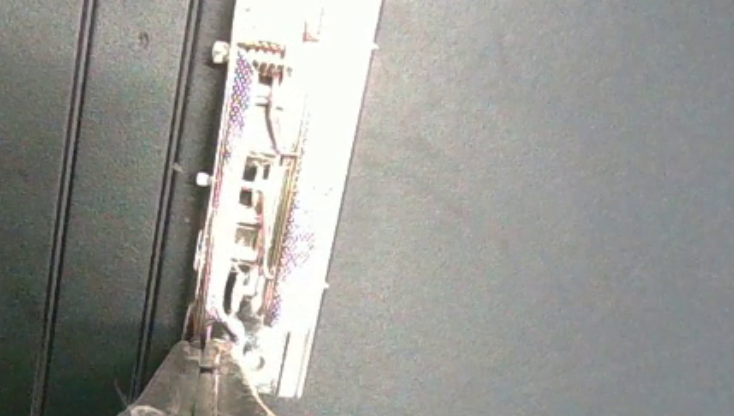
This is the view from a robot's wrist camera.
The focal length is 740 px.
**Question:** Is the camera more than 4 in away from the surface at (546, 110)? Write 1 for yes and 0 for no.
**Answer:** 1

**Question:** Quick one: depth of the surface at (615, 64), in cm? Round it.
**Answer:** ~17 cm

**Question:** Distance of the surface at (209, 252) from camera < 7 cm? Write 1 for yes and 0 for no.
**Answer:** 0

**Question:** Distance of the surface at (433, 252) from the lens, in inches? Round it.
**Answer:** ~6 in

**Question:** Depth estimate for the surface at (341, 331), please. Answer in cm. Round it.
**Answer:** ~16 cm

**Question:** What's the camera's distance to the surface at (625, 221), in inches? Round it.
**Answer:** ~7 in

